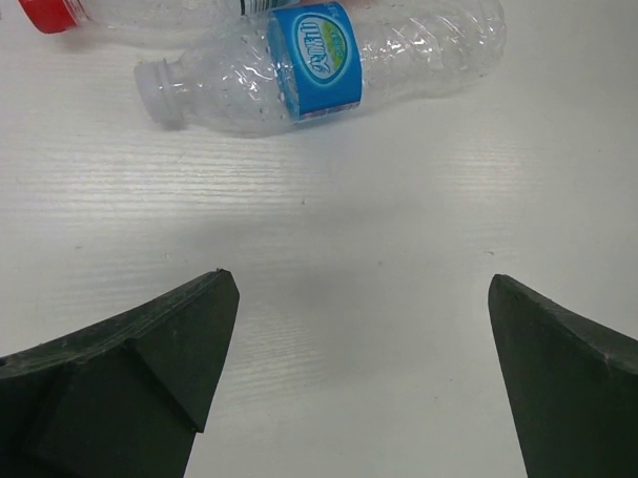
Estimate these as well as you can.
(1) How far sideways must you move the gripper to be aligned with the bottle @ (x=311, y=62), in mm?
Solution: My estimate is 32 mm to the left.
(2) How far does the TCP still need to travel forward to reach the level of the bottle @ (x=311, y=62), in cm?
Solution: Around 14.6 cm forward.
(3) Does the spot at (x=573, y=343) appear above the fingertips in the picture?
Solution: No.
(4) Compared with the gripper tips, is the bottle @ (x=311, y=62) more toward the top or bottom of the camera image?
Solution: The bottle @ (x=311, y=62) is nearer the top of the camera image than the gripper tips.
